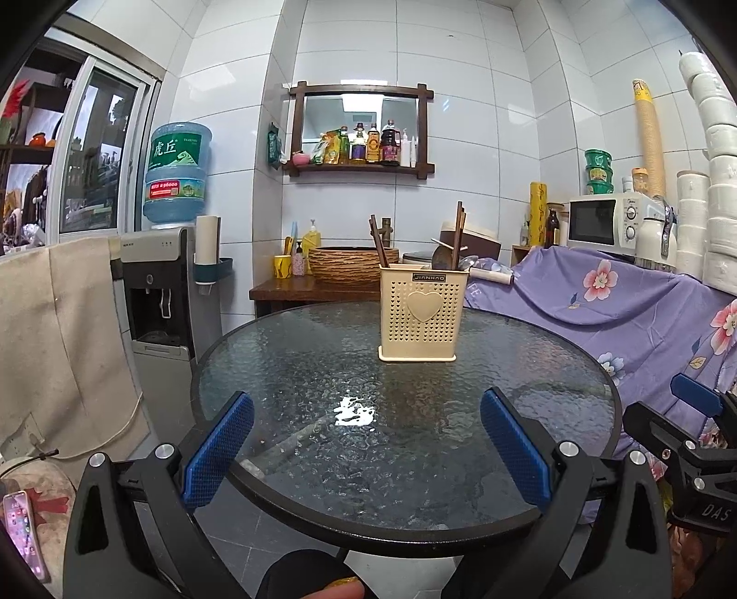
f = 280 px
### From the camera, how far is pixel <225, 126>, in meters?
0.895 meters

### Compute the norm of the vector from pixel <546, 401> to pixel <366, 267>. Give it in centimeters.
81.6 centimeters

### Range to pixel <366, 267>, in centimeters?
104.9 centimeters

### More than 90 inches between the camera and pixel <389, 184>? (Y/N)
N

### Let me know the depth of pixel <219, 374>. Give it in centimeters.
39.3 centimeters

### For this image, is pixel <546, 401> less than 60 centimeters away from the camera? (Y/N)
Y

